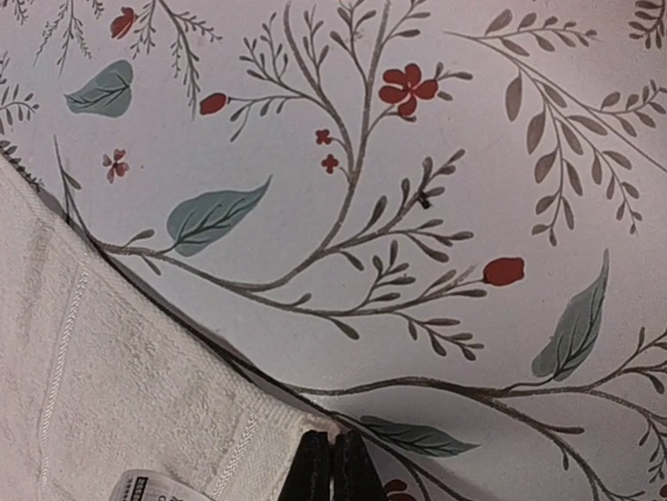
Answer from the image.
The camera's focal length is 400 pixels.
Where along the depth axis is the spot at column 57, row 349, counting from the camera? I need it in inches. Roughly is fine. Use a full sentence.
Seen from the camera, the spot at column 57, row 349 lies at a depth of 5 in.
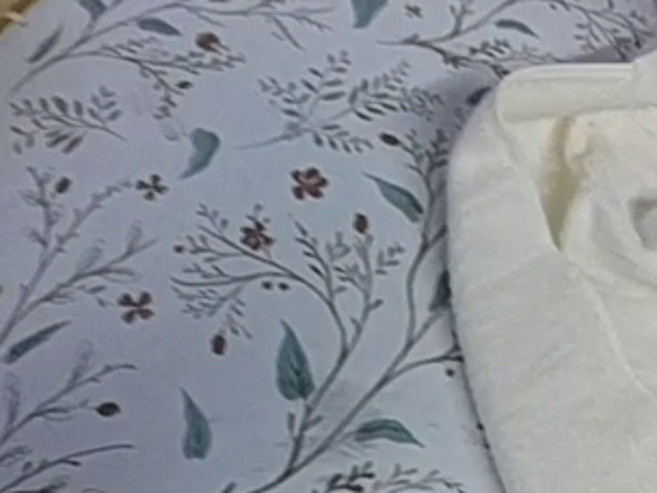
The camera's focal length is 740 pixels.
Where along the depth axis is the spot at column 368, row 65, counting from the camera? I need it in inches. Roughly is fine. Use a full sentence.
Seen from the camera, the spot at column 368, row 65 lies at a depth of 14 in.
